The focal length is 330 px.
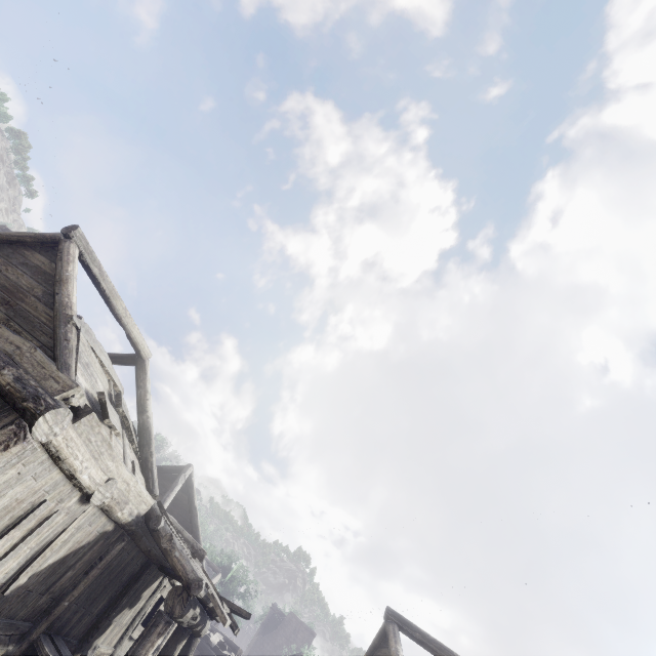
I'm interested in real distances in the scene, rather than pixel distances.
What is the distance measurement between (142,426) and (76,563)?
355 cm

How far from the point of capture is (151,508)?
8.84 meters

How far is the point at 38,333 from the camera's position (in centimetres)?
651

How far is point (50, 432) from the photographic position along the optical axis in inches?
208

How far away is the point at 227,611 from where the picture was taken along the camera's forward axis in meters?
9.27

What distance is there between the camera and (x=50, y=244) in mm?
8461

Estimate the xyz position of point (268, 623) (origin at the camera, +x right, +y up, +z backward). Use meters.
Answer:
(-7.94, -39.16, -43.44)

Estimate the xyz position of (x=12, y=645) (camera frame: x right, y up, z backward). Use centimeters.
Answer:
(-623, -627, -648)

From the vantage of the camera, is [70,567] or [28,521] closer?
[28,521]

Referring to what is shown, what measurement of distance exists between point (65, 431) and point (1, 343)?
7.36 ft

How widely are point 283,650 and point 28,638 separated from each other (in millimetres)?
41426

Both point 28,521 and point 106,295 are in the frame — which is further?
point 106,295

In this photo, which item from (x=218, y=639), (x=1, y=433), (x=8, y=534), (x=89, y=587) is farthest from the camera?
(x=218, y=639)

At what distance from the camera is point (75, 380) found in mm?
5914

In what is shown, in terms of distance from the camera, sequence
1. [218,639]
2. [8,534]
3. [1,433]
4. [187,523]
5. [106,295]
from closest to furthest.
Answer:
[1,433] < [8,534] < [106,295] < [187,523] < [218,639]

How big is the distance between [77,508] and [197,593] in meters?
3.36

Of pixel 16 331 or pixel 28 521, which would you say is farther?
pixel 16 331

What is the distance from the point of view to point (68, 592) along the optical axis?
23.8 feet

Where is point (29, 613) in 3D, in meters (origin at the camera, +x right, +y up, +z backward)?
(-6.01, -5.74, -6.59)

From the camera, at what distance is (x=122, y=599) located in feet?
30.0

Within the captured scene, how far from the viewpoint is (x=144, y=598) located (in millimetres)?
10648

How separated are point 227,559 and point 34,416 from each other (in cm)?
4336

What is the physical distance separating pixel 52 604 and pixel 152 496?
2.55 m
